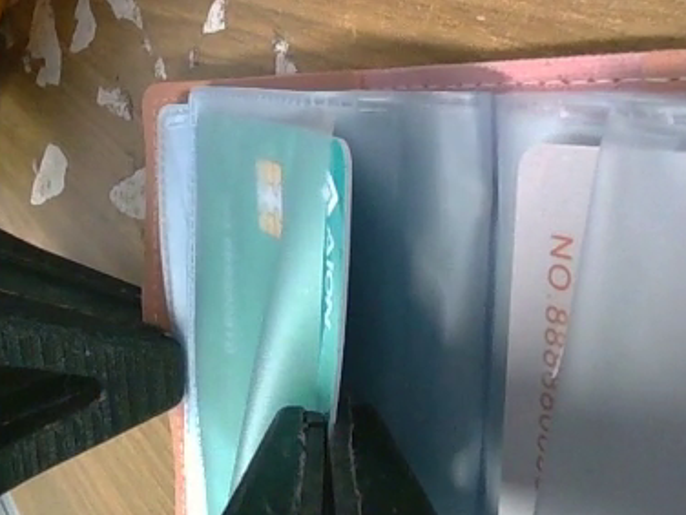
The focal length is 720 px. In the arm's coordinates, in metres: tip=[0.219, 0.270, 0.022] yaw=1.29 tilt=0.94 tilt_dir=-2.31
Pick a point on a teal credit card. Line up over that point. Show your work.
Teal credit card: at (272, 179)
Where the gripper would land: (404, 418)
Error right in the image ~ -0.012 m
Error up in the image ~ 0.035 m
Image right, in the arm's axes = (cos(yaw), sin(yaw)) = (cos(1.29), sin(1.29)) = (0.277, 0.961)
Image up, in the arm's axes = (-sin(yaw), cos(yaw)) = (-0.961, 0.277)
Move = error right * image right + error up * image up = -0.012 * (0.277, 0.961) + 0.035 * (-0.961, 0.277) = (-0.037, -0.002) m
Target = tip + move = (0.219, 0.270) + (-0.037, -0.002) = (0.182, 0.268) m
Distance to move = sqrt((-0.037)**2 + (-0.002)**2) = 0.037 m
Lined up before moving (within 0.02 m)? 0.037 >= 0.02, so no
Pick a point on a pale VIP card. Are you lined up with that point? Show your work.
Pale VIP card: at (555, 174)
Where the gripper would land: (404, 418)
Error right in the image ~ 0.031 m
Error up in the image ~ 0.037 m
Image right, in the arm's axes = (cos(yaw), sin(yaw)) = (cos(1.29), sin(1.29)) = (0.277, 0.961)
Image up, in the arm's axes = (-sin(yaw), cos(yaw)) = (-0.961, 0.277)
Move = error right * image right + error up * image up = 0.031 * (0.277, 0.961) + 0.037 * (-0.961, 0.277) = (-0.027, 0.040) m
Target = tip + move = (0.219, 0.270) + (-0.027, 0.040) = (0.192, 0.310) m
Distance to move = sqrt((-0.027)**2 + 0.040**2) = 0.048 m
Lined up (within 0.02 m)? 0.048 >= 0.02, so no
